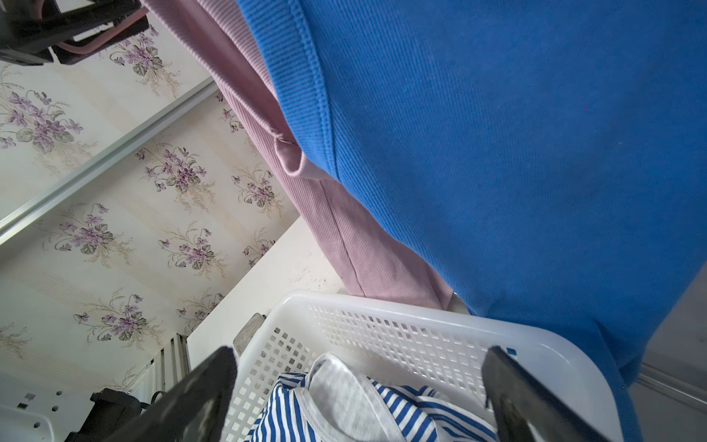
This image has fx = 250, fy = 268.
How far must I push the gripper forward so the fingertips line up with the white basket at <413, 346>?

11.6 cm

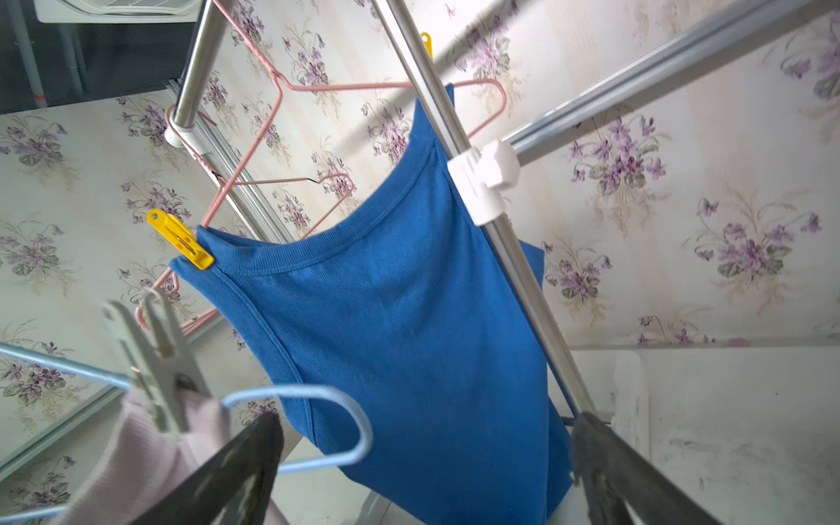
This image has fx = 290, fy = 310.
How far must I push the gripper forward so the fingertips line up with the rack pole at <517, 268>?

15.1 cm

